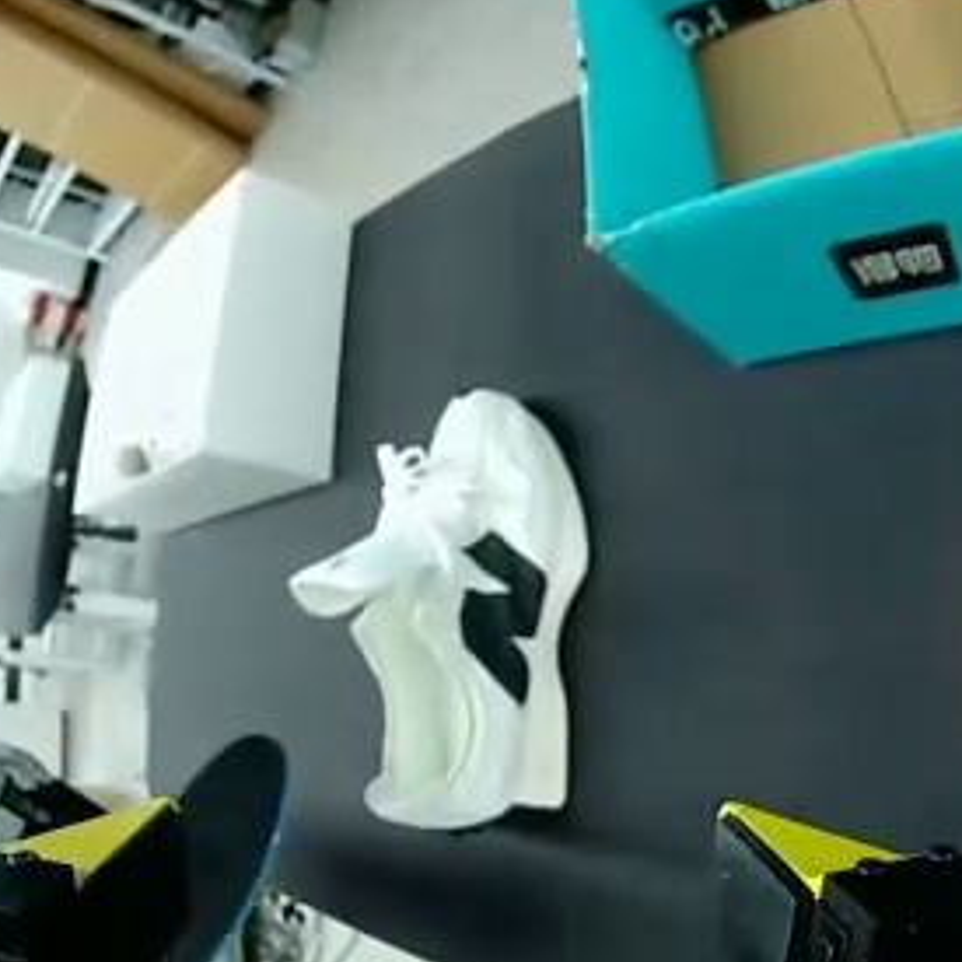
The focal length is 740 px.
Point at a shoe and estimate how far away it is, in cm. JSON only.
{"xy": [467, 571], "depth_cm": 43.9}
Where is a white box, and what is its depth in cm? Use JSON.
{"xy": [218, 351], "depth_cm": 61.4}
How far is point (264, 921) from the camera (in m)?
1.934
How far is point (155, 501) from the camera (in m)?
0.775
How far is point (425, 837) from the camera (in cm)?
53.8
